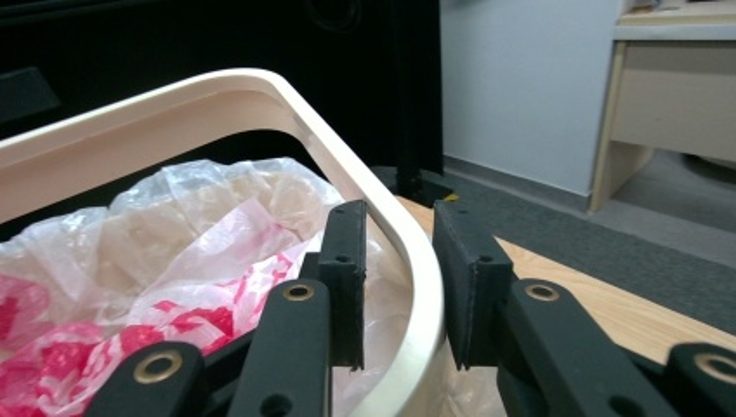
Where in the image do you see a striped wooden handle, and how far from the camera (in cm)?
not in the image
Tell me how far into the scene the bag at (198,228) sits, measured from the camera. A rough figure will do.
roughly 19cm
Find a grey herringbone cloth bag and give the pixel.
not in view
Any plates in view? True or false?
false
